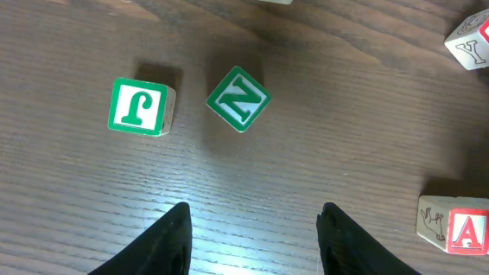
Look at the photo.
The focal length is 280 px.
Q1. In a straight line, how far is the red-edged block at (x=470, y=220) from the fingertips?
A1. I estimate 17.0 cm.

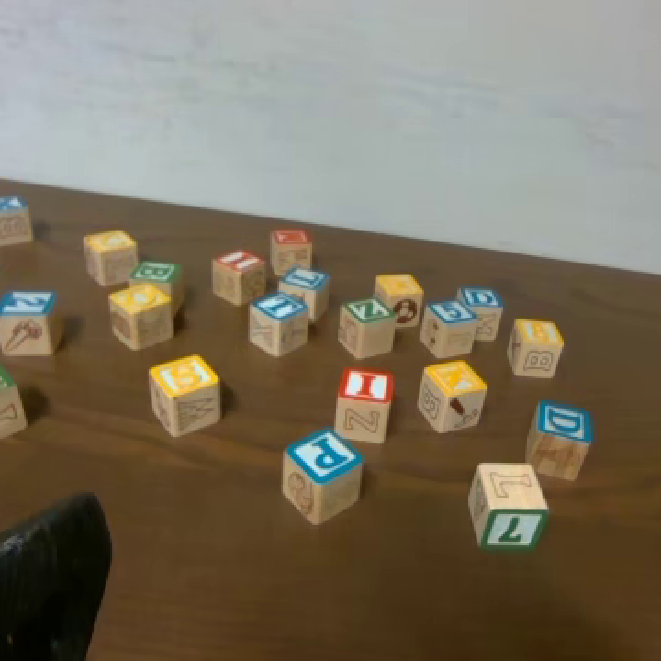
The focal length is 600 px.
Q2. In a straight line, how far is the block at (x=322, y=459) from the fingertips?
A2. I estimate 20.4 cm.

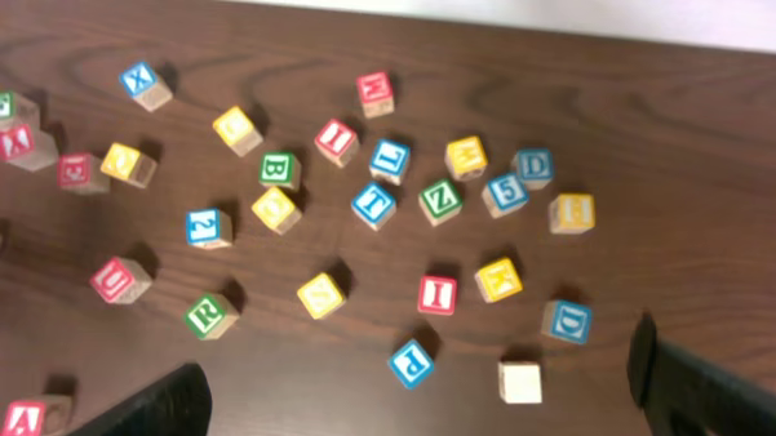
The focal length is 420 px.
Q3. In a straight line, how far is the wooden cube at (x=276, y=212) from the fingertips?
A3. I estimate 31.7 cm.

